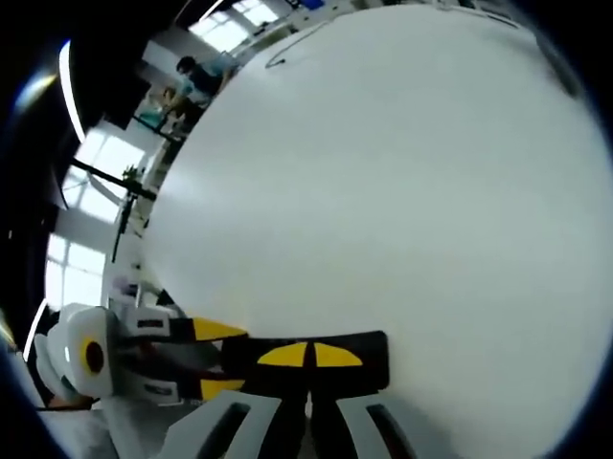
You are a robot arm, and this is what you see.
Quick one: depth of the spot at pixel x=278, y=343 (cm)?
around 14.0 cm
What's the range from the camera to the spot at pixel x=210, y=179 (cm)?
around 32.5 cm
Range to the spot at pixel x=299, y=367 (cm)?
around 7.7 cm
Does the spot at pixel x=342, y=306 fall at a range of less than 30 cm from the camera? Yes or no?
yes
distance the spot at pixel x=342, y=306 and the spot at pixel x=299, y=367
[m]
around 0.068 m
